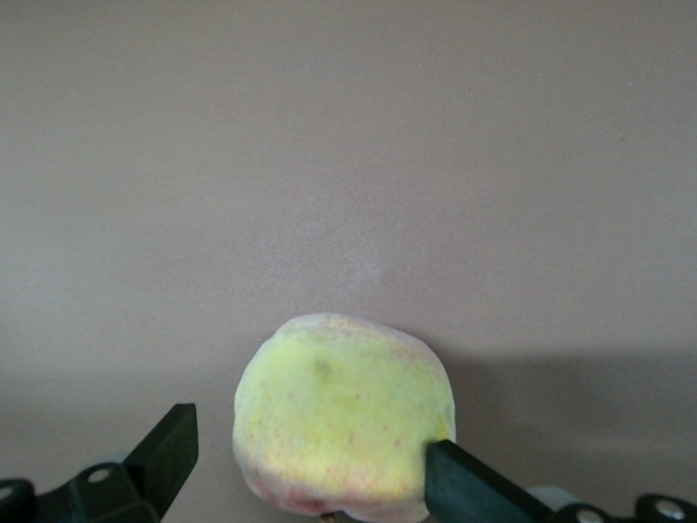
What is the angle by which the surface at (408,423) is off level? 32°
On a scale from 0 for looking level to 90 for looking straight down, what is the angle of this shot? 76°
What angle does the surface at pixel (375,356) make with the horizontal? 40°
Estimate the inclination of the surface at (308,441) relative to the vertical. 85°
